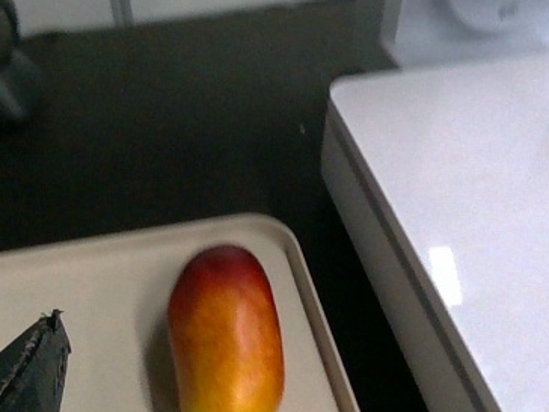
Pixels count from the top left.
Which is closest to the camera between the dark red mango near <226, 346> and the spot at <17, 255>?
dark red mango near <226, 346>

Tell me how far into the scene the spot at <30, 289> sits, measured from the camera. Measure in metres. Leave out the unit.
0.398

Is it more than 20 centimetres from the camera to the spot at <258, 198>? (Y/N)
Y

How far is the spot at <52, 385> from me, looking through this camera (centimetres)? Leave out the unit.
9.3

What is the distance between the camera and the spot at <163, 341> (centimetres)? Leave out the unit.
36.9

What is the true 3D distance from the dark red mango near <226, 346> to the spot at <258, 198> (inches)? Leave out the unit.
6.7

